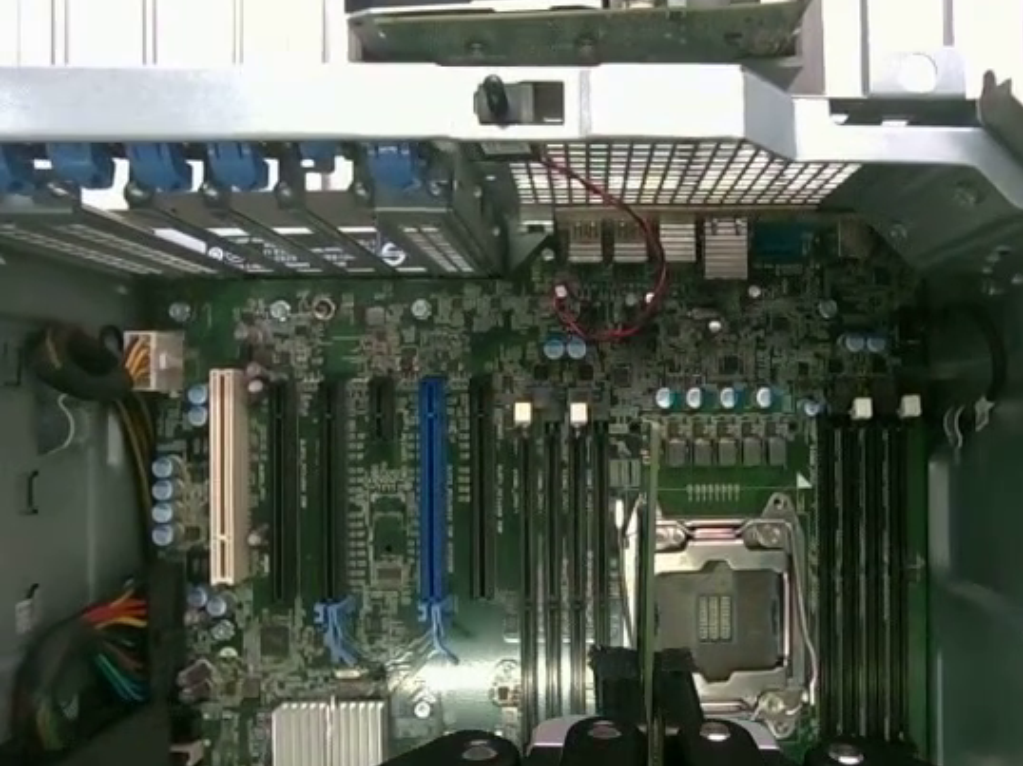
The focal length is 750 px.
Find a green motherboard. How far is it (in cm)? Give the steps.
Pixel: (449, 460)
Opposite edges: (184, 562), (923, 501)
Apparent span = √((923 − 184)² + (562 − 501)²) = 742 px
Actual span ≈ 30.8 cm
Distance from the camera = focal length × actual span ÷ apparent span = 750 × 30.8 ÷ 742 = 31.1 cm
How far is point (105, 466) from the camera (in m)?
0.29
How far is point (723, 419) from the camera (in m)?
0.32
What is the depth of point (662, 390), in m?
0.31
